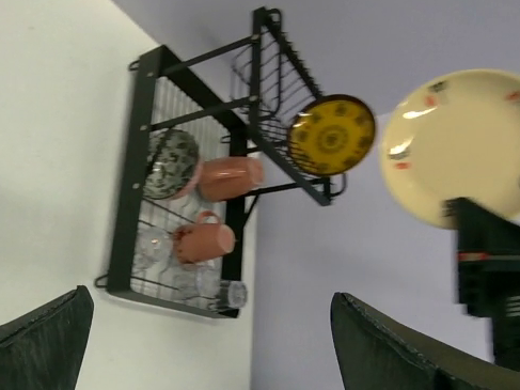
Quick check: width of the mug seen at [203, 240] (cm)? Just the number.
6.5
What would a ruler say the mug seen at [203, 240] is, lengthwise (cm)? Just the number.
9.7
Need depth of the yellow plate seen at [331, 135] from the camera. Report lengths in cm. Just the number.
70.4
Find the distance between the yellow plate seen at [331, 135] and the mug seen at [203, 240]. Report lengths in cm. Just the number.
28.2
